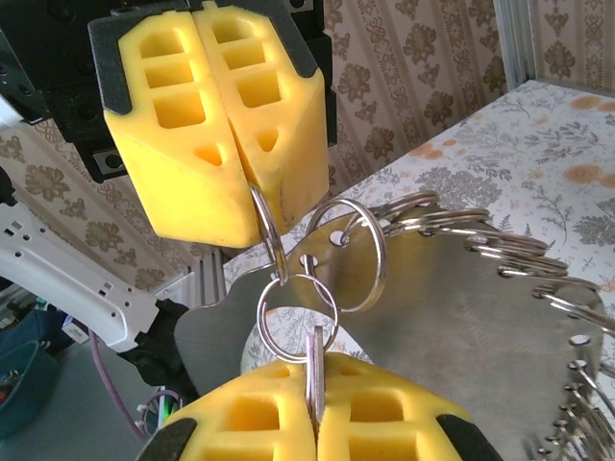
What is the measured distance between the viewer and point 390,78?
717mm

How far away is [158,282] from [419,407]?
2.696 feet

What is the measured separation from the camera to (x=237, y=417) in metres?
0.069

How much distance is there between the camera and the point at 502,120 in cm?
67.1

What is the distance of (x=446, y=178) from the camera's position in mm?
626

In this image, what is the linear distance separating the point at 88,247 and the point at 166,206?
0.751 meters

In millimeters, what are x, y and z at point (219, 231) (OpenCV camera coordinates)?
(-20, 0, 83)

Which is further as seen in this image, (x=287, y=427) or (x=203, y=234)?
(x=203, y=234)

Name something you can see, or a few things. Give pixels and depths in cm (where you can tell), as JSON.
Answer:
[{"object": "small ring", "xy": [298, 312]}, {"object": "key", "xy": [314, 370], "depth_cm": 7.1}]

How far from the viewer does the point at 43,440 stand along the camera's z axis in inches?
24.19

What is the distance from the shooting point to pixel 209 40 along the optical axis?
9.3cm

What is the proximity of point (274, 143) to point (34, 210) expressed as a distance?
756mm

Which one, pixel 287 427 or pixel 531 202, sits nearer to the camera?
pixel 287 427

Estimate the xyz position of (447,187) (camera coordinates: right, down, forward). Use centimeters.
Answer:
(22.2, -6.9, 60.7)

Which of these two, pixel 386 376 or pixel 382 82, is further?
pixel 382 82

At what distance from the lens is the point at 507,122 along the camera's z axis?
658 millimetres

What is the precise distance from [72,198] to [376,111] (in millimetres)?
591

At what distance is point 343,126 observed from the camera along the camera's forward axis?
0.741 metres
